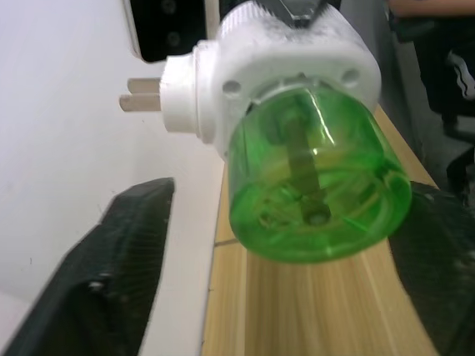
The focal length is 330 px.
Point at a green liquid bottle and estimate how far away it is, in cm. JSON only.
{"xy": [337, 172], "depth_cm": 7.5}
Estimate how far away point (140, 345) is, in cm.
7.1
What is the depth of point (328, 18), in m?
0.10
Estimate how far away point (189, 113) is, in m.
0.11
